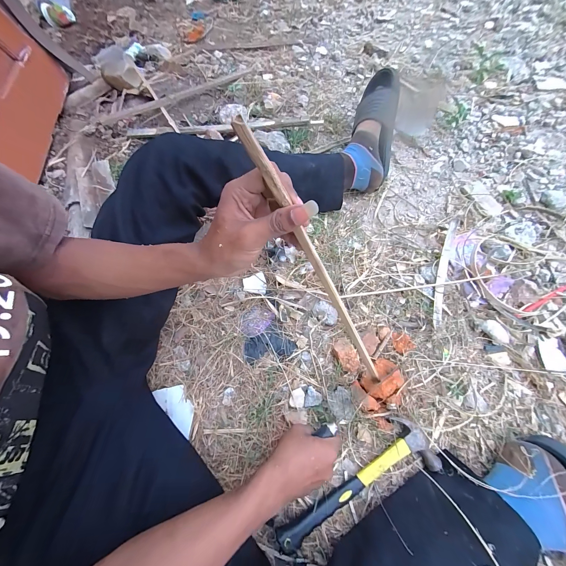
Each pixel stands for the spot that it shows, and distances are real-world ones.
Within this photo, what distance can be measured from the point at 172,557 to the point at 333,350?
340 millimetres

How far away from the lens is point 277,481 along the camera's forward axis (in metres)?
0.29

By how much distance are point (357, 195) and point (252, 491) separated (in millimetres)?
620

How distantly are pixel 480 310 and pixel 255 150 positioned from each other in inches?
22.69

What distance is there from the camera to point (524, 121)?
2.359ft

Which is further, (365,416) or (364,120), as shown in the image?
(364,120)

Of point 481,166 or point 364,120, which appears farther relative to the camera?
point 481,166

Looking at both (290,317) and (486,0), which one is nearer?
(290,317)

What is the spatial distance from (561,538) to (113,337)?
66.7 centimetres

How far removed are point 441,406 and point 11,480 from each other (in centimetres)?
55.7

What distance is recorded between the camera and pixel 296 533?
33.8 centimetres

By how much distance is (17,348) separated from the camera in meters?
0.20

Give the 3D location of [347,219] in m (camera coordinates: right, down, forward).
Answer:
(0.158, -0.156, 0.595)

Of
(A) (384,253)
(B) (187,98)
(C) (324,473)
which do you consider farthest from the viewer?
(B) (187,98)

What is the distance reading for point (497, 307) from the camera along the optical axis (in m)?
0.51

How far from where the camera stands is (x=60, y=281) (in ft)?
0.90

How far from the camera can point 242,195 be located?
0.22 meters

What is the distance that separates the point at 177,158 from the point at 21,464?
412mm

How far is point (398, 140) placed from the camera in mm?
708

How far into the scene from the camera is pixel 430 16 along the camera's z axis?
3.364ft

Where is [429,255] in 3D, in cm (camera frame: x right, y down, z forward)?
(34.0, -6.4, 56.6)

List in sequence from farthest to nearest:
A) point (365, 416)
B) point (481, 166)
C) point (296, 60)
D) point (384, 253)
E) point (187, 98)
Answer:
point (296, 60), point (187, 98), point (481, 166), point (384, 253), point (365, 416)

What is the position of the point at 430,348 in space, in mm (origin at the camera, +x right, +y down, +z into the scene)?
(292, 130, 483)
